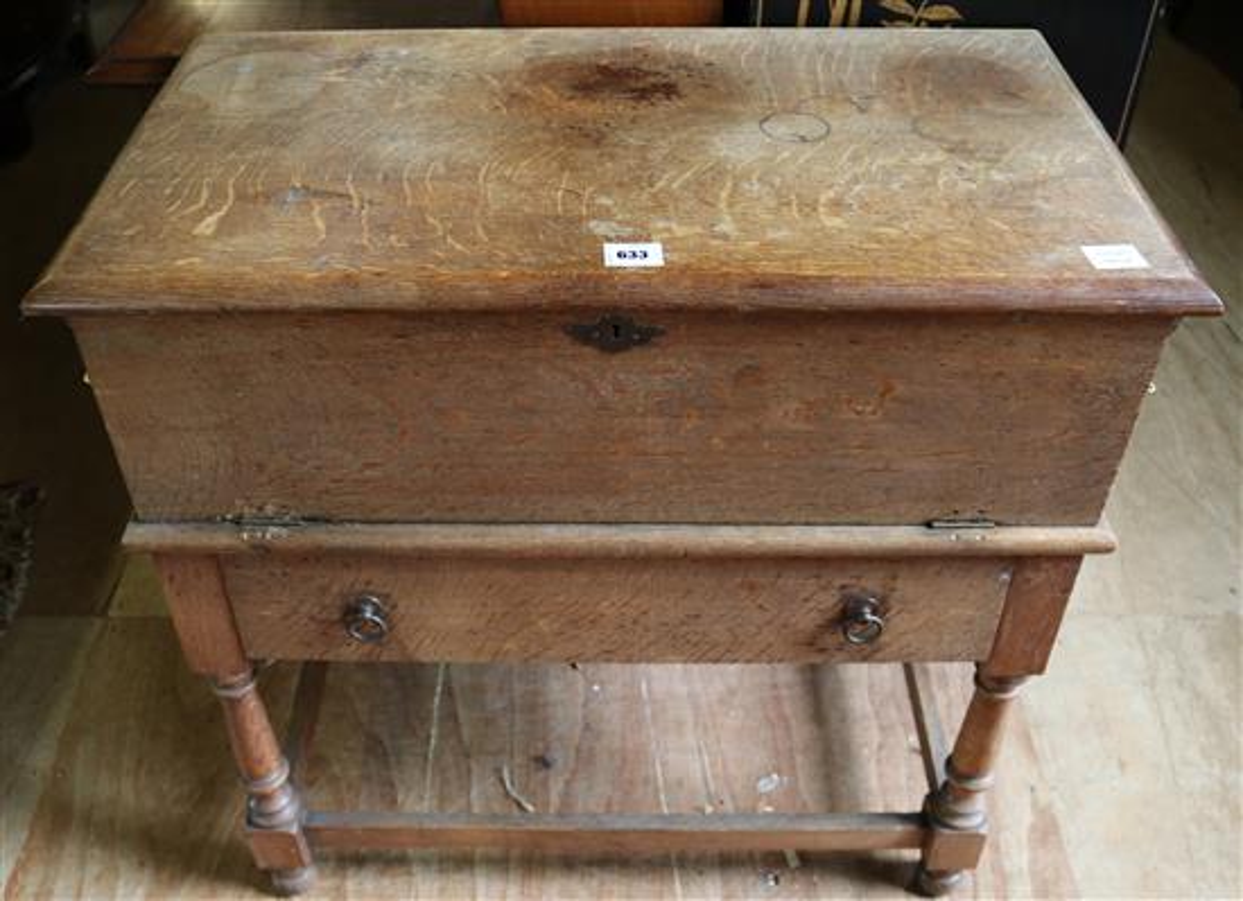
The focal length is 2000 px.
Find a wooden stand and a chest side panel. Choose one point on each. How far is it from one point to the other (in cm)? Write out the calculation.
Wooden stand: pixel (613, 834), depth ≈ 177.5 cm
Chest side panel: pixel (627, 421), depth ≈ 146.1 cm
Gap in the image plane ≈ 36.2 cm
Depth gap = 177.5 - 146.1 = 31.4 cm
Total distance = sqrt(gap in the image plane^2 + depth gap^2) = sqrt(36.2^2 + 31.4^2) = 47.9 cm
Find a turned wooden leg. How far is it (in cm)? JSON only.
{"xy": [238, 719], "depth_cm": 167.2}
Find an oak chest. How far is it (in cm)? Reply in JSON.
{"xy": [624, 373], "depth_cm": 143.4}
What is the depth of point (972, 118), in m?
1.580
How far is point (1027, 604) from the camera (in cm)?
157.1
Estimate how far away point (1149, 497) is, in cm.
232.2
